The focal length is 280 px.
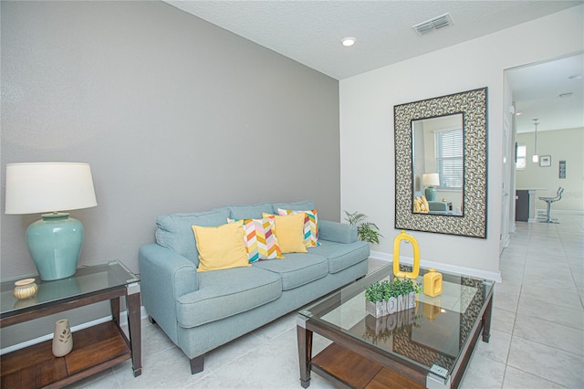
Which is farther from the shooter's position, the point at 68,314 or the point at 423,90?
the point at 423,90

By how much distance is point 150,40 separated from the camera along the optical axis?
2387 millimetres

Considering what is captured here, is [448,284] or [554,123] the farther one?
[554,123]

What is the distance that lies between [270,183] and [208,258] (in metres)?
1.41

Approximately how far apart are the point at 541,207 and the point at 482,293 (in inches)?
405

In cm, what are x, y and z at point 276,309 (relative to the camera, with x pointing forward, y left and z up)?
(209, 12, -86)

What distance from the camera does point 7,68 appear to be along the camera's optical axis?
1771 mm

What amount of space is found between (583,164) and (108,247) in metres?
12.3

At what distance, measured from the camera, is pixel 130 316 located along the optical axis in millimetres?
1633

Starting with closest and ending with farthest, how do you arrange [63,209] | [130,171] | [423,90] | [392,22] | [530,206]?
[63,209] → [130,171] → [392,22] → [423,90] → [530,206]

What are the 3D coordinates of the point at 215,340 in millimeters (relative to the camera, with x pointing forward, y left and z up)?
(1747, 475, -907)

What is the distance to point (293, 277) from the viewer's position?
7.19 feet

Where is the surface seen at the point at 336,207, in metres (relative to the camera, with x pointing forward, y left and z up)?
(4.39, -0.69, -0.21)

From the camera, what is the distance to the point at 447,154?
3.42 m

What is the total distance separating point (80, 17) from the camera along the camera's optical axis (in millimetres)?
2039

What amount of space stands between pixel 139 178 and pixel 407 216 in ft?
10.5

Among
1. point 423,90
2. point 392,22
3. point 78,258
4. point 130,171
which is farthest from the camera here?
point 423,90

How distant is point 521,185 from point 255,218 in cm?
1084

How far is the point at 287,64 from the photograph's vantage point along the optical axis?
355 centimetres

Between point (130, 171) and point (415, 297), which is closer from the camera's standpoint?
point (415, 297)

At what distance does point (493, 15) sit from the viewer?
271 centimetres

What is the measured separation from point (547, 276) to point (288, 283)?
10.5ft

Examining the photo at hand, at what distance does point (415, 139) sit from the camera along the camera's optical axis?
3.67 m
